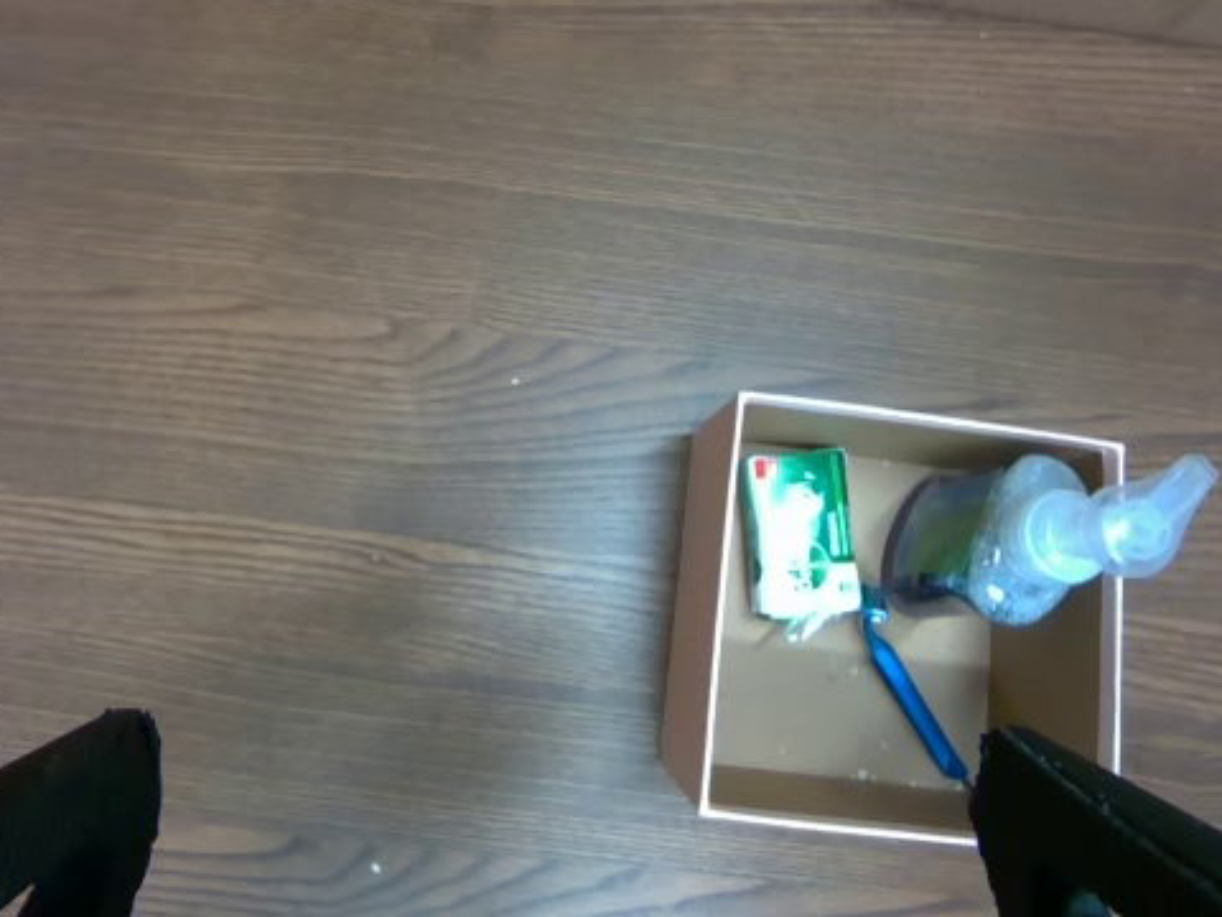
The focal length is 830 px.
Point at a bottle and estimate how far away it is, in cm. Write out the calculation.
Location: (1006, 536)
Opposite edges: (1048, 457), (1048, 612)
Span in pixels = 612 - 457 = 155 px
Real span ≈ 7.0 cm
Distance from the camera = focal length * real span / span in pixels = 830 * 7.0 / 155 = 37.5 cm
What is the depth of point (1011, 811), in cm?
8.8
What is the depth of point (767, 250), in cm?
49.6
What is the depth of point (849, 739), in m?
0.456
